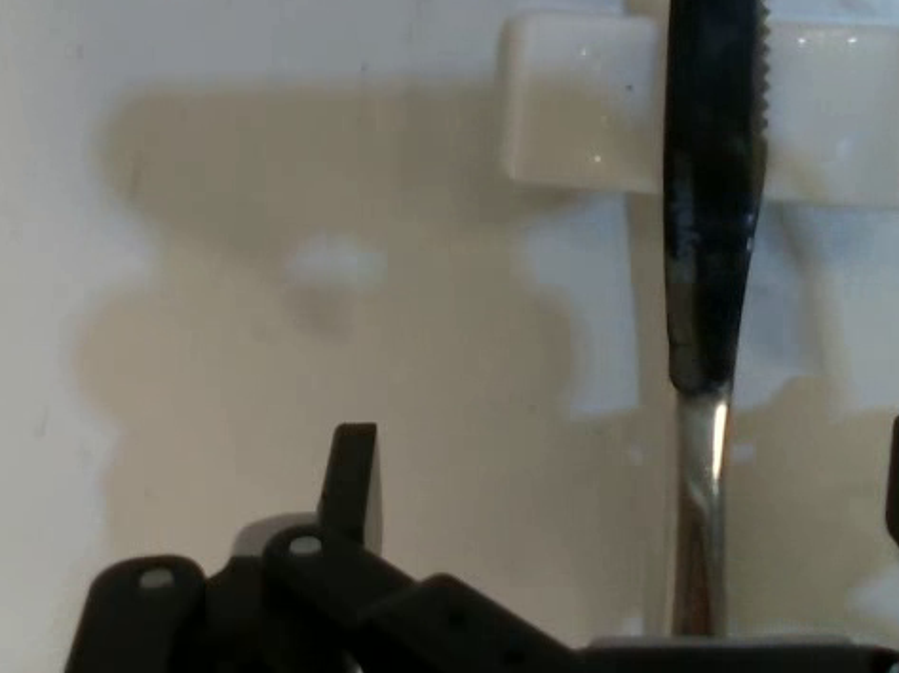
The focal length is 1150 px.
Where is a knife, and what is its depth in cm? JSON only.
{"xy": [715, 153], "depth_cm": 20.0}
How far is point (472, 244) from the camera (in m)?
0.23
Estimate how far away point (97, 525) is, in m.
0.25
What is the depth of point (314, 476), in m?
0.24
